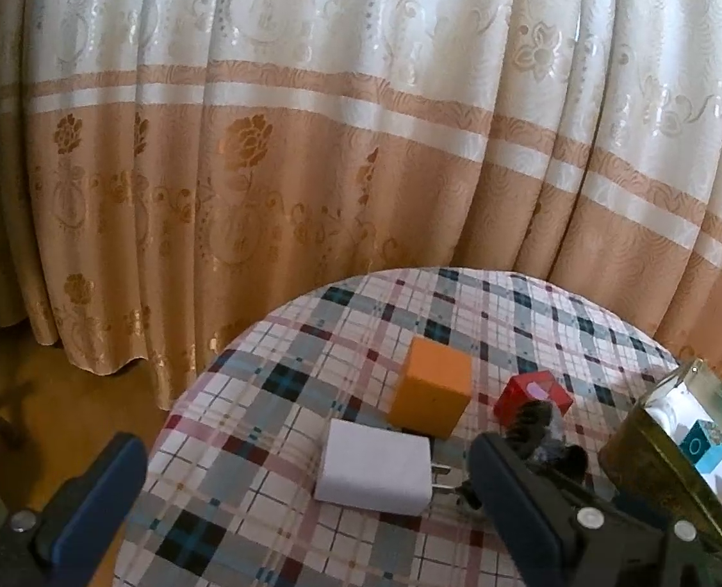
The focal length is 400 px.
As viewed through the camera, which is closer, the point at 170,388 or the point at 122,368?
the point at 170,388

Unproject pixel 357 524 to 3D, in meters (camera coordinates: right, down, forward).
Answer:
(0.001, 0.104, 0.156)

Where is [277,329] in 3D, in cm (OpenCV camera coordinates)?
(-5.6, 2.4, 25.7)

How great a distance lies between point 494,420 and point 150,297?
640mm

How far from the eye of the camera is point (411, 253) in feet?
1.81

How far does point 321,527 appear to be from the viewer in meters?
0.15

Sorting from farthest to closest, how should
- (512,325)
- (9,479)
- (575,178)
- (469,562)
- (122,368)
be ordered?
(122,368) → (9,479) → (575,178) → (512,325) → (469,562)

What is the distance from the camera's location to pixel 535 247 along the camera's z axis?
476 mm

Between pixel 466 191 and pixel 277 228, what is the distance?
31.2 cm

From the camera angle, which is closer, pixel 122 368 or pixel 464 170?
pixel 464 170

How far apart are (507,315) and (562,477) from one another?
0.22 metres

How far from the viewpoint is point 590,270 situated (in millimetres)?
454

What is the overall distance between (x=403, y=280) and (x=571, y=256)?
0.842ft

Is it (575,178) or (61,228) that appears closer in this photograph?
(575,178)

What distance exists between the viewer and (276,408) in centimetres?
19.8

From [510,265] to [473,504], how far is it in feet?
1.26

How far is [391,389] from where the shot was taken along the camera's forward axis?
241 mm

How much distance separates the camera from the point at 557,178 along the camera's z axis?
431 millimetres

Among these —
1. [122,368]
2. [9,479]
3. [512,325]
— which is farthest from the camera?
[122,368]

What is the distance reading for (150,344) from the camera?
0.71m

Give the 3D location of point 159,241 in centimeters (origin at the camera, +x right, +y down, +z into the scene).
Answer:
(-34.3, -9.5, 61.0)

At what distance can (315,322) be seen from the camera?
274mm

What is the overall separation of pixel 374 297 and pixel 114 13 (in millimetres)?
681
